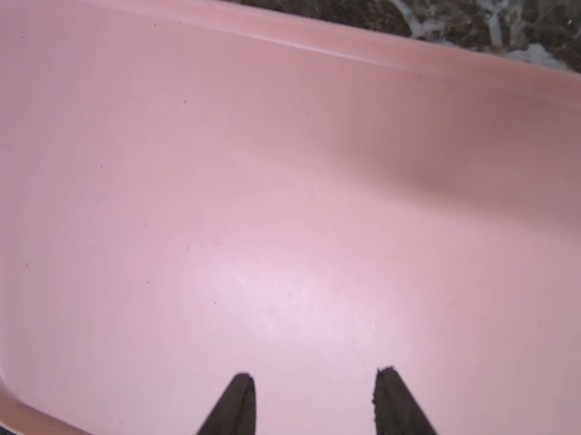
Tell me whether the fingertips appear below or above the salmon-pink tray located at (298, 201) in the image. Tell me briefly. The fingertips appear below the salmon-pink tray located at (298, 201) in the image.
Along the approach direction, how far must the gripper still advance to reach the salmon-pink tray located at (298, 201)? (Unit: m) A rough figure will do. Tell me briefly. 0.08 metres more.
